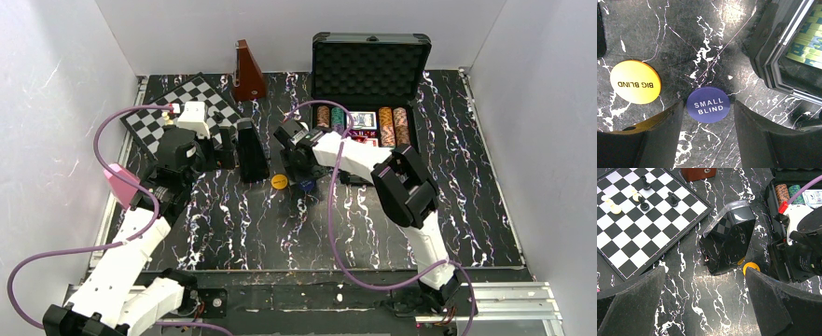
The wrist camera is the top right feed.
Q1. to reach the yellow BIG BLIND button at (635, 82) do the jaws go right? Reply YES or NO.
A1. NO.

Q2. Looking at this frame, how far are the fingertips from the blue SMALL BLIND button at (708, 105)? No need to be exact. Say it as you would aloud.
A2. Three millimetres.

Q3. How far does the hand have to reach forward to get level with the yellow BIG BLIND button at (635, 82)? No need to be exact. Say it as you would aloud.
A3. Eight millimetres.

